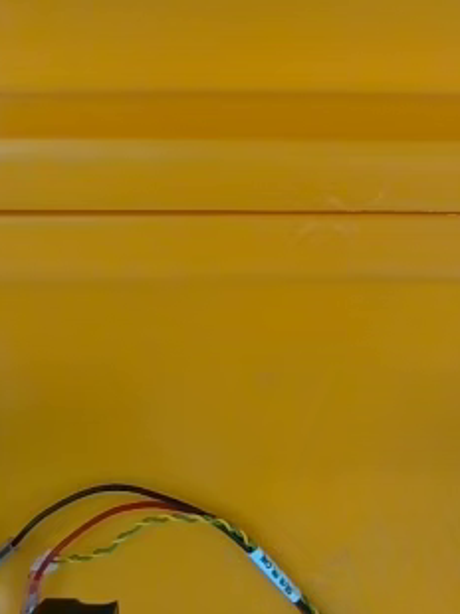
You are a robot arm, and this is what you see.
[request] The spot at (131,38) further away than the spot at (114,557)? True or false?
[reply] False
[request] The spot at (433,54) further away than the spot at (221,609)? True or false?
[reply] False
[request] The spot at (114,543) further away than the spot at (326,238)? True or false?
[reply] True
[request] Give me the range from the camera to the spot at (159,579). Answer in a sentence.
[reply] The depth of the spot at (159,579) is 0.268 m.
